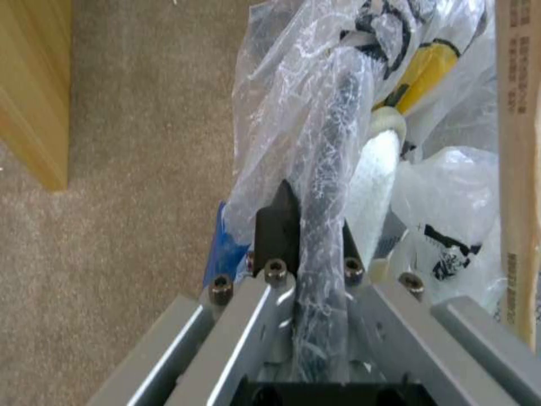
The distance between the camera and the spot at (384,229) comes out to 17 centimetres.
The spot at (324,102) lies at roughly 12 centimetres from the camera.
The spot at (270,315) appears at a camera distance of 9 centimetres.
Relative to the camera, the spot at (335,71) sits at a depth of 12 centimetres.
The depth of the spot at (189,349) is 8 centimetres.
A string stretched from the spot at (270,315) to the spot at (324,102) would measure 7 centimetres.
